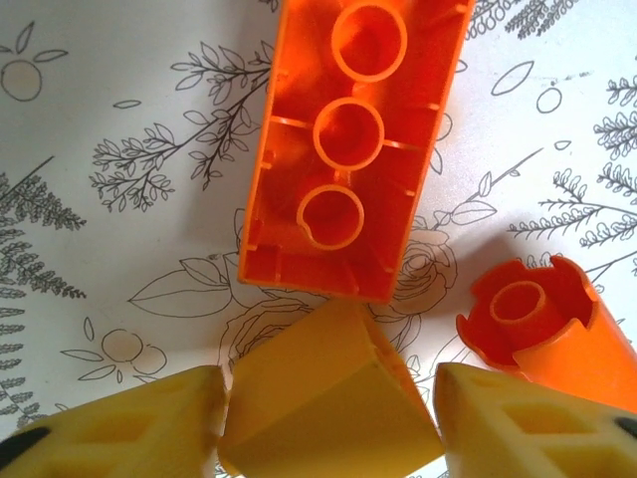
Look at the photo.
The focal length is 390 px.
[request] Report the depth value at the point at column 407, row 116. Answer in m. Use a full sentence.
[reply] The point at column 407, row 116 sits 0.082 m from the camera.
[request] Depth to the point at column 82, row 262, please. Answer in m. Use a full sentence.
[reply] Along the camera's viewing axis, the point at column 82, row 262 is 0.095 m out.
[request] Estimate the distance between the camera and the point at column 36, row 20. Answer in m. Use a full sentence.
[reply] The estimated depth of the point at column 36, row 20 from the camera is 0.078 m.
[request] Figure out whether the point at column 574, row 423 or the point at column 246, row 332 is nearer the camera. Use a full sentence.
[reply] In the depth comparison of the point at column 246, row 332 and the point at column 574, row 423, the closer one is the point at column 574, row 423.
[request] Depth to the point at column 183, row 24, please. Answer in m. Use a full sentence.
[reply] The camera is separated from the point at column 183, row 24 by 0.081 m.
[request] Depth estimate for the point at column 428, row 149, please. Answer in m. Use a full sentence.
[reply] From the lens, the point at column 428, row 149 is about 0.074 m away.
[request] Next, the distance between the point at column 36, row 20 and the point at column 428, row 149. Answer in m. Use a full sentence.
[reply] The point at column 36, row 20 and the point at column 428, row 149 sit about 0.083 m from each other.
